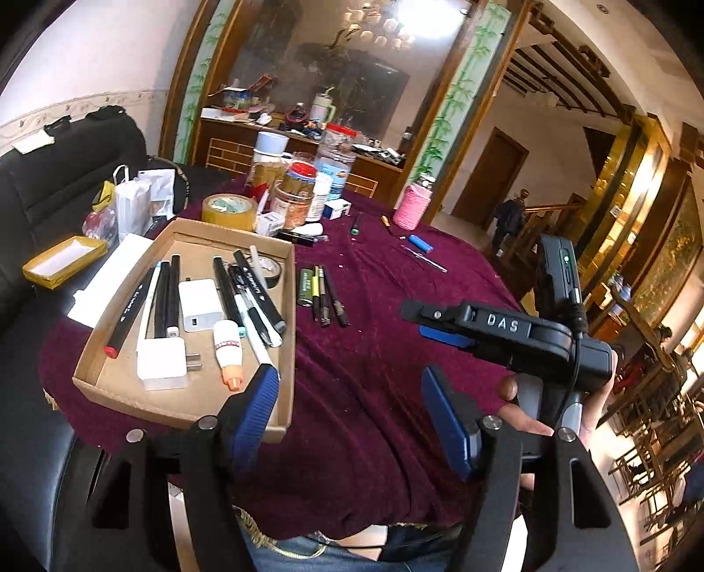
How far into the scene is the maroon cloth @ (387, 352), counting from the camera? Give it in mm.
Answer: Approx. 370 millimeters
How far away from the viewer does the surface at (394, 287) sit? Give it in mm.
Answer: Approx. 512 millimeters
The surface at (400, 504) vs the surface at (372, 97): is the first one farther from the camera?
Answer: No
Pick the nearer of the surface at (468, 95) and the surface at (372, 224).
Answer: The surface at (372, 224)
